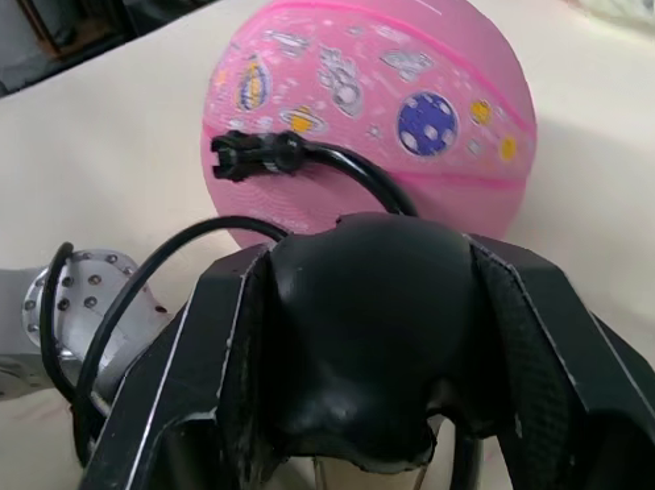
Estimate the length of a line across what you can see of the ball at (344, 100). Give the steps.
Real size: about 15.7 cm
Opposite edges: (207, 98), (531, 105)
Apparent size = sqrt((531 - 207)^2 + (105 - 98)^2) = 324 px
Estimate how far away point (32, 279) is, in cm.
25.2
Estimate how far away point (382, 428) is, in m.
0.07
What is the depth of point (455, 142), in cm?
21.8
